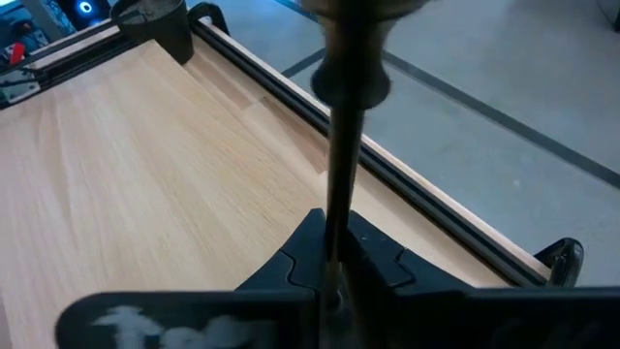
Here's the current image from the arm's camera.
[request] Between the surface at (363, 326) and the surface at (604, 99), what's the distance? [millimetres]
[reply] 2024
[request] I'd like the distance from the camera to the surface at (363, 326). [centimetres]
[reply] 8.1
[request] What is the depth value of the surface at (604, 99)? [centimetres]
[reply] 148.8
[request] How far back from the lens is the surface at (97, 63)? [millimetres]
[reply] 566
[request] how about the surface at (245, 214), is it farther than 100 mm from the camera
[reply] Yes
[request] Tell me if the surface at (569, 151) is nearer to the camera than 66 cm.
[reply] No
